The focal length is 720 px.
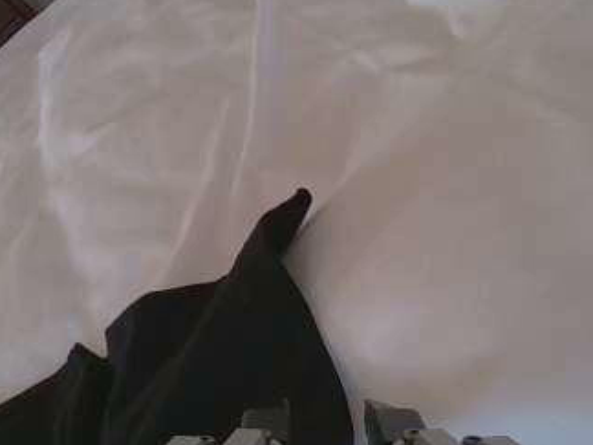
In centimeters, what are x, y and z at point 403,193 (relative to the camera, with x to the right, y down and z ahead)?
(4.7, -1.3, 31.5)

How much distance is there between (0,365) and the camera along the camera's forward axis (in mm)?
470

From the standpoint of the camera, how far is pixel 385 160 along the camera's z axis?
345 millimetres

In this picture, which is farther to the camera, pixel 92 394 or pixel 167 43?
pixel 167 43

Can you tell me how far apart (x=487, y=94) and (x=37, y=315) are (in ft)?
1.088

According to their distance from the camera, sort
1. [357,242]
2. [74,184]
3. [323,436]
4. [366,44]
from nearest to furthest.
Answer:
[323,436]
[357,242]
[366,44]
[74,184]

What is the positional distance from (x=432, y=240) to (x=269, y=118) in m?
0.208

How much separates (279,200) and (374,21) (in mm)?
146

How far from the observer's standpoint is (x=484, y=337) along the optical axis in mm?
233

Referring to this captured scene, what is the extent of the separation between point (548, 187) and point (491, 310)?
0.051 m

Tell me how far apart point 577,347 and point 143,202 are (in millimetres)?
342

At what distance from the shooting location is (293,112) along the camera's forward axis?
17.67 inches

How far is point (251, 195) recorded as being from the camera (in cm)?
41.5

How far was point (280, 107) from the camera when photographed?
460 millimetres

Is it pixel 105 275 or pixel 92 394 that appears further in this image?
pixel 105 275

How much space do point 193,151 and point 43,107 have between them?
0.389m

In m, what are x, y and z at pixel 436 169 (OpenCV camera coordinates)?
(0.059, -0.022, 0.307)

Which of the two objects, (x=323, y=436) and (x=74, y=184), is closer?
(x=323, y=436)

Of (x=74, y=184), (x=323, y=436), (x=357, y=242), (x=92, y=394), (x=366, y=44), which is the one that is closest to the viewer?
(x=323, y=436)

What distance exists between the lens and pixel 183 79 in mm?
585

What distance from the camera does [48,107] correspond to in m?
0.772

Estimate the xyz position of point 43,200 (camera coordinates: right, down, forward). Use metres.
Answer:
(-0.216, -0.018, 0.611)

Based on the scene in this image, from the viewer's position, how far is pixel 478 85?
1.075 feet
